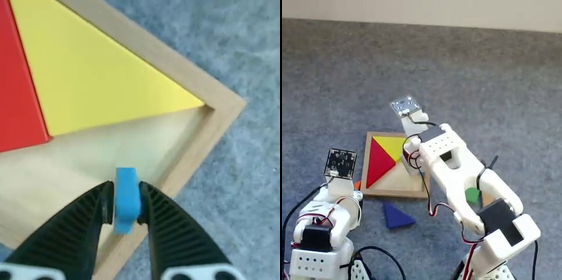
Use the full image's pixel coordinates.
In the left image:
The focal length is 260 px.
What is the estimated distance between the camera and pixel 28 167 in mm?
126

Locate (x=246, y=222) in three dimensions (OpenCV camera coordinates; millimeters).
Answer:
(54, 42, 135)

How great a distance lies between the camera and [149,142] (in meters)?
0.12

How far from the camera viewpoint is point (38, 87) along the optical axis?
0.11m

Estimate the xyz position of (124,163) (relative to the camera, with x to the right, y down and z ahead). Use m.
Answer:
(-0.007, 0.011, 0.126)

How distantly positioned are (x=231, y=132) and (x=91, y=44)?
0.243ft

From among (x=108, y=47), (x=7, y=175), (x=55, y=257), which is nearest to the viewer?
(x=55, y=257)

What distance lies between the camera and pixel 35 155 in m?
0.12

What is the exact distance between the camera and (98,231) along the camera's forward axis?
101 mm

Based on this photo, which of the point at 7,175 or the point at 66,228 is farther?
the point at 7,175

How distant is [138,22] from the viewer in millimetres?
113

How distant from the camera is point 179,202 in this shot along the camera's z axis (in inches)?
5.21

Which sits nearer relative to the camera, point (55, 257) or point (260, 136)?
point (55, 257)

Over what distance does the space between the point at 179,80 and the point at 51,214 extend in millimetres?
90

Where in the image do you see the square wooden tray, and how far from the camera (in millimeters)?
[218,108], 113 millimeters

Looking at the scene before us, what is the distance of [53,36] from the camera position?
104mm

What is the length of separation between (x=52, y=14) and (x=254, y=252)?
0.485 ft

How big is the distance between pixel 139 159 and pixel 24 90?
59mm
